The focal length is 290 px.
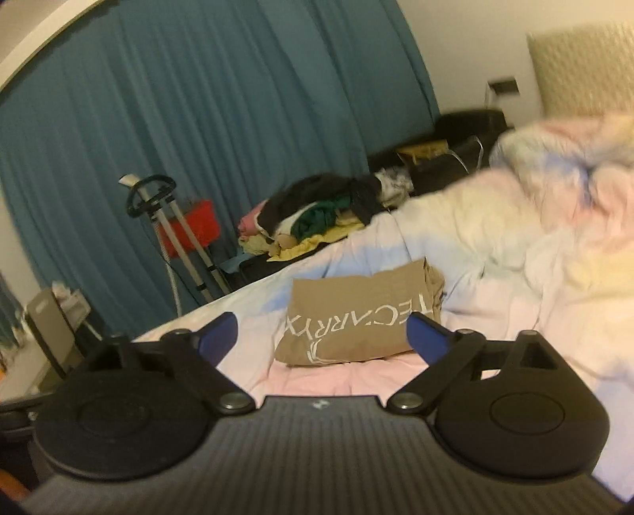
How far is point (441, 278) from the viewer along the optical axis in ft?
1.46

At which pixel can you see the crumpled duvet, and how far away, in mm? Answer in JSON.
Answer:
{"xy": [555, 190], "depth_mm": 488}

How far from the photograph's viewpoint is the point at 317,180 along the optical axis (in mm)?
1370

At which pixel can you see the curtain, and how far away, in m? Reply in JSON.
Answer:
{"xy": [198, 119], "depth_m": 1.479}

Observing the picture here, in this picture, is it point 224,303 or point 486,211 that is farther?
point 224,303

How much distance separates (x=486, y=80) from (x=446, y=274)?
5.055 ft

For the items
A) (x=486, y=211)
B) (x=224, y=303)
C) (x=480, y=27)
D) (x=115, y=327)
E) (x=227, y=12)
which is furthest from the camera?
(x=115, y=327)

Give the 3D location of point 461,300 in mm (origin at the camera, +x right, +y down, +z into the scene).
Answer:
(207, 75, 403)

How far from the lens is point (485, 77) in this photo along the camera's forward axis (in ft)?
4.32

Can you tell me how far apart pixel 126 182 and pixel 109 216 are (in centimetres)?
66.2

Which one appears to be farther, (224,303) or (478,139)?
(478,139)

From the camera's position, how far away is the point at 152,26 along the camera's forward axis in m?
1.17

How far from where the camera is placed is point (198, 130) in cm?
149.7

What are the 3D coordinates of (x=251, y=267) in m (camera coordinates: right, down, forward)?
(-0.343, 0.087, 1.391)

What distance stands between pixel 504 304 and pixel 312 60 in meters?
1.71

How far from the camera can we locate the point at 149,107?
4.462 ft

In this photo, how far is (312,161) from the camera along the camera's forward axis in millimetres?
1726

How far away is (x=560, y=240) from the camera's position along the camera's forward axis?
1.211 ft

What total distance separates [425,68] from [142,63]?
185.6 centimetres
